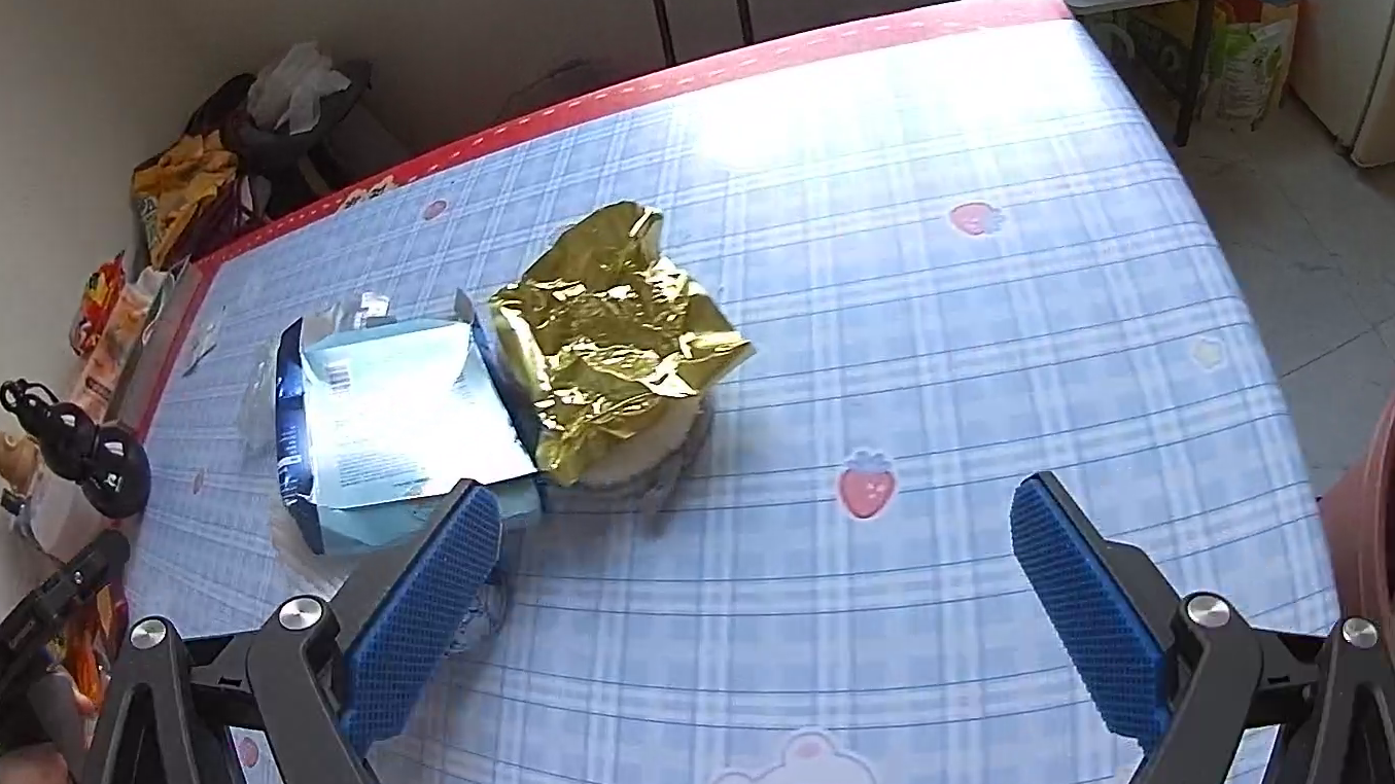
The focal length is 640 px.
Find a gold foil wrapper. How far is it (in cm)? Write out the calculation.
Location: (608, 331)
Endpoints: (524, 388), (687, 275)
Size in pixels = √((687 − 524)² + (388 − 275)²) = 198 px
Actual size ≈ 10.5 cm
Depth = focal length × actual size / size in pixels = 640 × 10.5 / 198 = 33.9 cm
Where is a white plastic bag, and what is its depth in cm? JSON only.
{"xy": [288, 90], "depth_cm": 94.5}
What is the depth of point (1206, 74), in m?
1.078
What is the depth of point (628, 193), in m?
0.433
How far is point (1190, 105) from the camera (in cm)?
109.6
